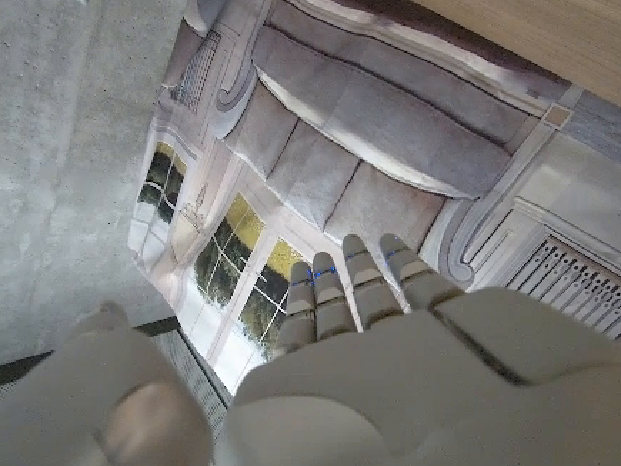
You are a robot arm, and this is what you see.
### Range to pixel <470, 186>, in mm? Digits only.
537

### Check whether the distance from the camera to pixel <493, 46> exceeds 850 mm.
no

### Camera distance of pixel <304, 66>, in mm? Digits only.
676

### Ranking pixel <10, 92> and pixel <142, 149> by distance from the camera, which comes out farther?
pixel <142, 149>

### Of pixel <440, 220> and pixel <187, 187>, which has the smaller depth?
pixel <440, 220>

### How far is pixel <142, 149> located from pixel <493, 46>, in mm? Digits only.
957

### what is distance between pixel <470, 186> and pixel <10, 92>
In mm, please. Digits only.
985

